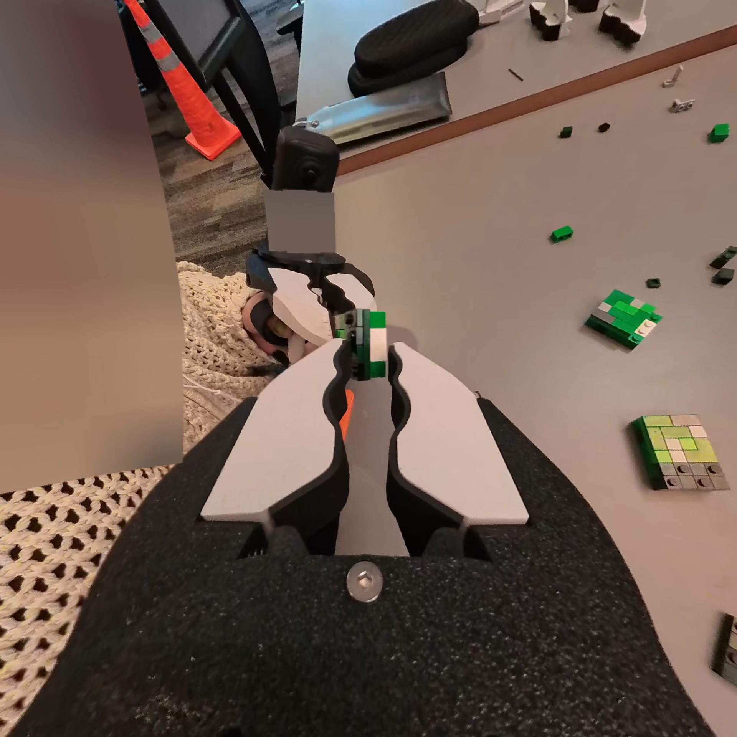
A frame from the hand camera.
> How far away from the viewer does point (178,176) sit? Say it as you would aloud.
two thousand ninety-three millimetres
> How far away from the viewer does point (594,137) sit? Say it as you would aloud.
three hundred fifty-eight millimetres
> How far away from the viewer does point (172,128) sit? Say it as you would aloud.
two thousand four hundred twenty-eight millimetres
